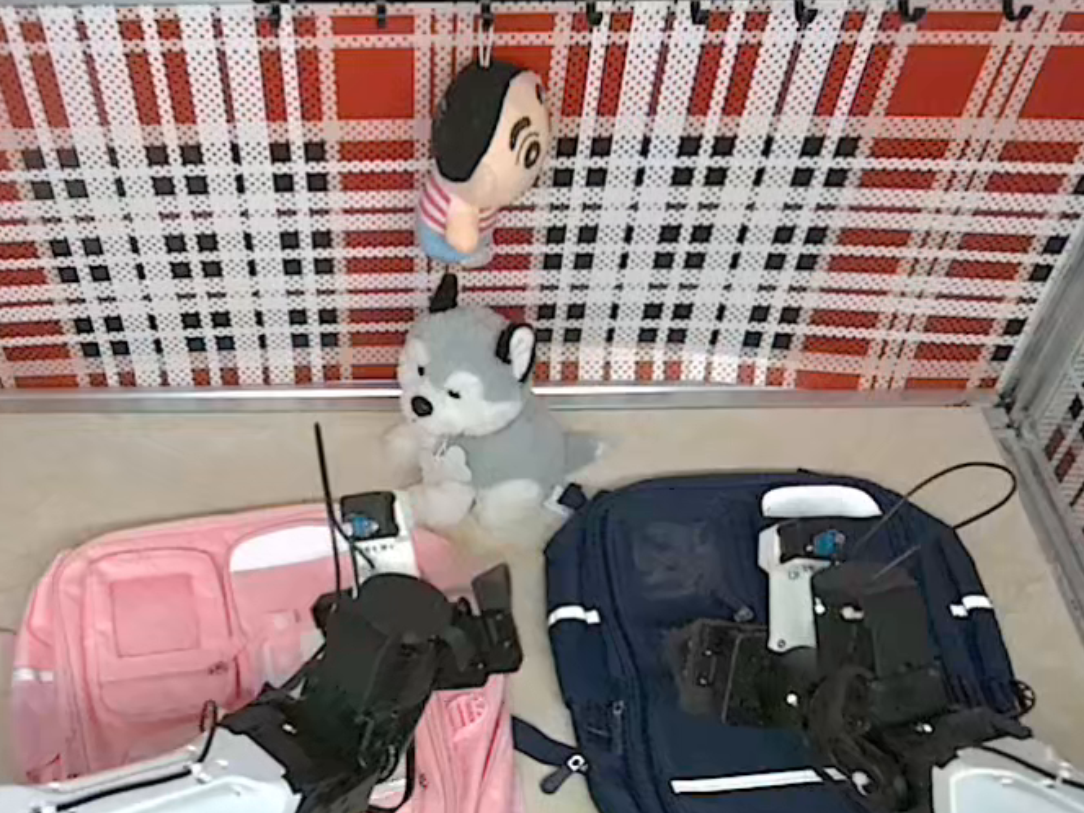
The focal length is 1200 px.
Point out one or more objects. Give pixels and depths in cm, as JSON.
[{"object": "black-haired hanging doll", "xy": [493, 116], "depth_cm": 92.0}]
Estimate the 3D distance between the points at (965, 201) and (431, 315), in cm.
51.6
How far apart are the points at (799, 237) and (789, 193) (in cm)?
5.8
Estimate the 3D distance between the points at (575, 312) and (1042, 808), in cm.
75.9
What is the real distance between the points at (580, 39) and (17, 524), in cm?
66.3
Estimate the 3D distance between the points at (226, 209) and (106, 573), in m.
0.366
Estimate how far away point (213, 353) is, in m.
1.265
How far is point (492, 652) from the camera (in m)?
0.809
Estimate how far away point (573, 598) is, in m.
1.042
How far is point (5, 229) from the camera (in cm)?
112.5
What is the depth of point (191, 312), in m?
1.220
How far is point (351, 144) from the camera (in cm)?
106.6
